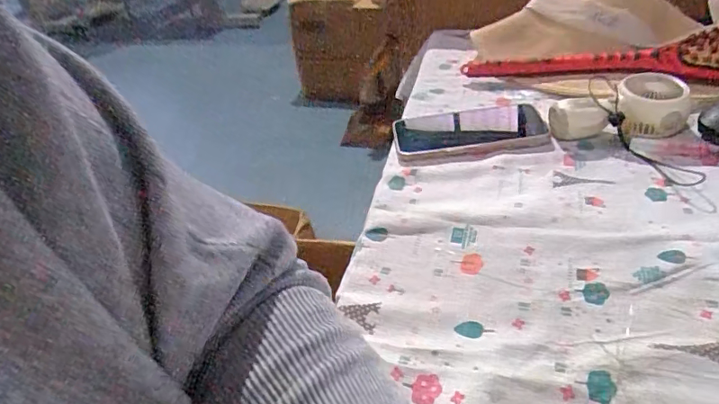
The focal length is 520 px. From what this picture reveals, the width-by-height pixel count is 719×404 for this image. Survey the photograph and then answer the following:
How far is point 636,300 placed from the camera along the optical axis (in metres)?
0.348

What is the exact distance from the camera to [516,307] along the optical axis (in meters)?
0.358

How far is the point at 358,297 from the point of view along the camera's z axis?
14.99 inches

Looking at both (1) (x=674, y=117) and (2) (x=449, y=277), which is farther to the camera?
(1) (x=674, y=117)

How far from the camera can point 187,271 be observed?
0.815 ft

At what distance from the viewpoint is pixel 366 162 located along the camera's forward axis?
2054 mm

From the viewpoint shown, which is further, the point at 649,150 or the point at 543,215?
the point at 649,150

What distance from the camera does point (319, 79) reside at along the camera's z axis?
2516 millimetres

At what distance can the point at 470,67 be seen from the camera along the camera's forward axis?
0.662m

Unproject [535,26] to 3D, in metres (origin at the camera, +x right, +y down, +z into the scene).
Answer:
(0.233, -0.232, 0.674)

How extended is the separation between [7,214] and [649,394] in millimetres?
328

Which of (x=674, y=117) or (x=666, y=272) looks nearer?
(x=666, y=272)

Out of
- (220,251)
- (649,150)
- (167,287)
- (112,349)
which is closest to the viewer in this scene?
(112,349)

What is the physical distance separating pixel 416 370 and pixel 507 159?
0.256 meters

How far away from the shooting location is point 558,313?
0.350 meters

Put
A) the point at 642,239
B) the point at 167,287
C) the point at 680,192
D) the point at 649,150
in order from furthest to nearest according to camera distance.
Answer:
the point at 649,150
the point at 680,192
the point at 642,239
the point at 167,287

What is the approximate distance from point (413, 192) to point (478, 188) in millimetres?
60

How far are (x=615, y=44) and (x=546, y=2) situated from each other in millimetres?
105

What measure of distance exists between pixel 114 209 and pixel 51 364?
64mm

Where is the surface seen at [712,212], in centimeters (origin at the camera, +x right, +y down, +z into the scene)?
(29.1, 0.9, 41.3)

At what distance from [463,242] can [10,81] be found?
0.321 meters

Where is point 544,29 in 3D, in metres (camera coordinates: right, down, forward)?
(0.245, -0.228, 0.674)

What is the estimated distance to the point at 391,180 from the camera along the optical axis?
498 millimetres
